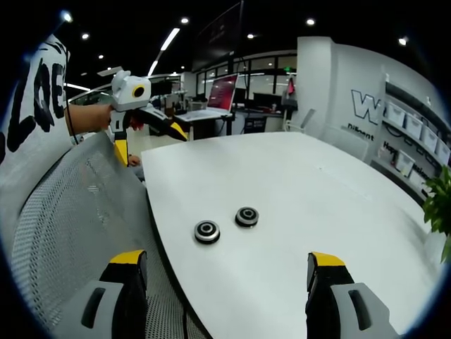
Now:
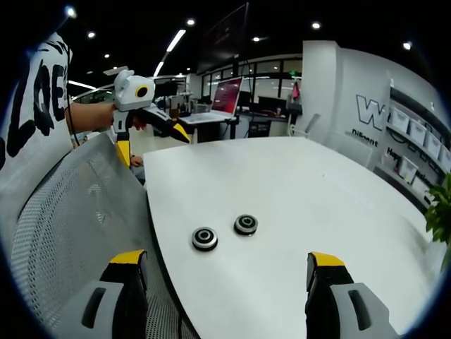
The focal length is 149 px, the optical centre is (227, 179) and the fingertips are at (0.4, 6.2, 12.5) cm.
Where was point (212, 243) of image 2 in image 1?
[215, 236]
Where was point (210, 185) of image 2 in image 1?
[209, 180]
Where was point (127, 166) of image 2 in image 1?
[125, 165]
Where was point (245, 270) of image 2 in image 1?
[248, 261]
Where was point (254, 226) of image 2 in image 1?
[255, 218]
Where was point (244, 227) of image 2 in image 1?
[245, 219]
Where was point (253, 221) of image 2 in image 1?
[254, 213]
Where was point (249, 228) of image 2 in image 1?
[250, 220]
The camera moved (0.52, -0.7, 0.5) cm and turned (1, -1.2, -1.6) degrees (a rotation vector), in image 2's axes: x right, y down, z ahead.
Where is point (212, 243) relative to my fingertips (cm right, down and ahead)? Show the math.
Match in image 1: (215, 236)
Lens distortion: small
Corrected for the turn = (215, 236) rotated by (-1, 1.2, 1.6) degrees = (216, 239)
Disparity in x = 216 − 212 = 4 px, too small to triangulate
Depth by eye ≈ 21.9 cm
Right of the camera ≈ -2.3 cm
Down from the camera ≈ 10.1 cm
Offset = (right, down, depth) − fingertips = (-2.3, 10.1, 21.9) − (0.4, 6.2, 12.5) = (-2.7, 3.9, 9.4) cm
Between the fingers? no
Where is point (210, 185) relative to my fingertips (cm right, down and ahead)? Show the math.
Match in image 1: (209, 180)
Lens distortion: small
Corrected for the turn = (209, 180) rotated by (-1, 1.2, 1.6) degrees = (212, 182)
Disparity in y = 182 − 185 = -3 px, too small to triangulate
Depth by eye ≈ 38.4 cm
Right of the camera = (x − centre x) × depth ÷ focal length = (210 − 227) × 38.4 ÷ 149 = -4.4 cm
Down from the camera = (y − centre y) × depth ÷ focal length = (185 − 179) × 38.4 ÷ 149 = 1.5 cm
Offset = (right, down, depth) − fingertips = (-4.4, 1.5, 38.4) − (0.4, 6.2, 12.5) = (-4.8, -4.7, 25.9) cm
Between the fingers? no
